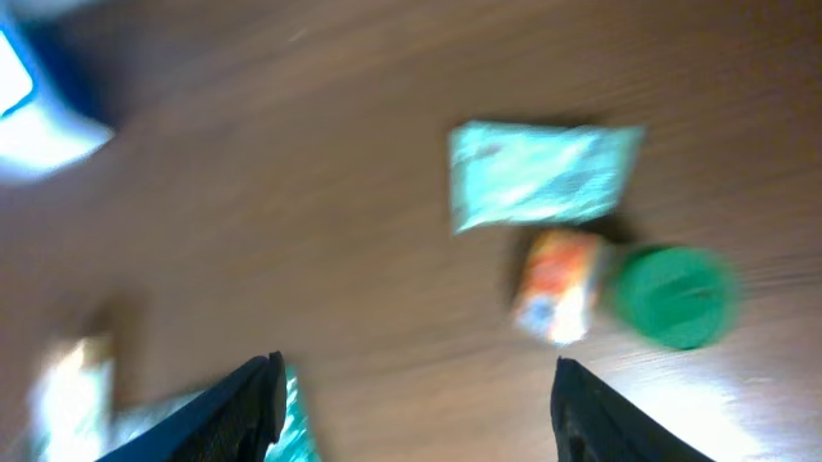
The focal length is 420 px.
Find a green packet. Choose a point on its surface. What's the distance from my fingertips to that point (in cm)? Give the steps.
Where the fingertips would meet: at (406, 382), depth ≈ 9.5 cm
Green packet: at (534, 173), depth ≈ 32.5 cm
Forward = object depth - fingertip depth = 32.5 - 9.5 = 23.0 cm
Right of the fingertips ≈ 10.0 cm
Down from the fingertips ≈ -7.8 cm
Straight-line distance = sqrt(forward^2 + right^2 + down^2) = sqrt(23.0^2 + 10.0^2 + (-7.8)^2) = 26.3 cm
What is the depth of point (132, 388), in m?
0.39
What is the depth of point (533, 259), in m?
0.32
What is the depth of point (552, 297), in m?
0.30
